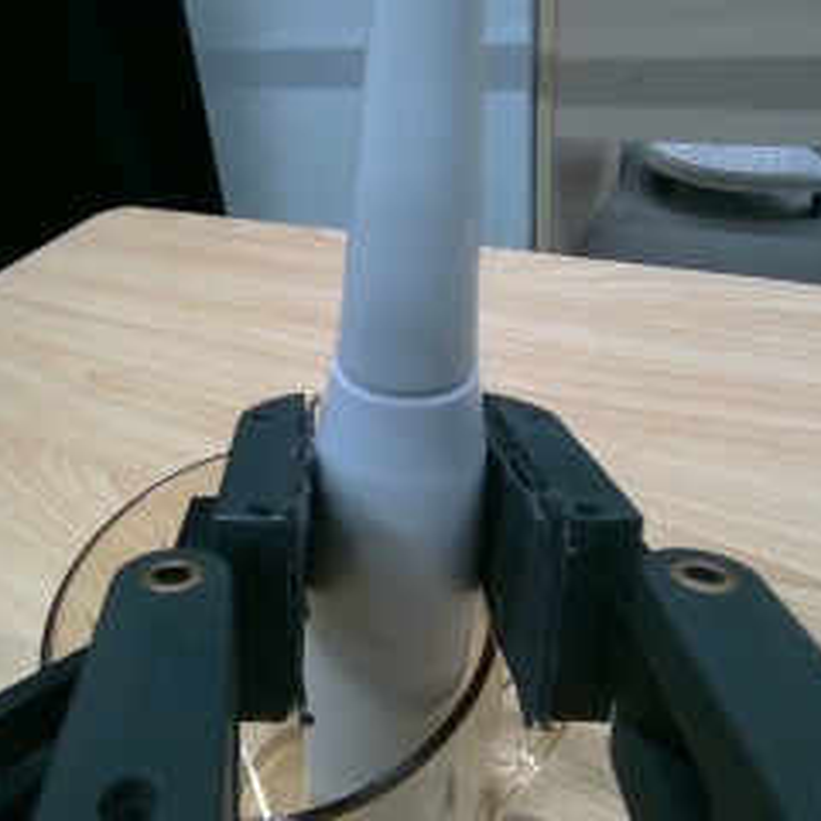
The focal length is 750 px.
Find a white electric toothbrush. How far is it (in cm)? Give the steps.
Position in the image: (401, 422)
Edges: (325, 398), (478, 405)
Apparent size = √((478 - 325)² + (405 - 398)²) = 153 px
Real size ≈ 1.8 cm
Depth = focal length × real size / apparent size = 750 × 1.8 / 153 = 8.8 cm
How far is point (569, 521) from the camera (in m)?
0.073
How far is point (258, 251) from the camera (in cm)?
46.7
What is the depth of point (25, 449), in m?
0.337
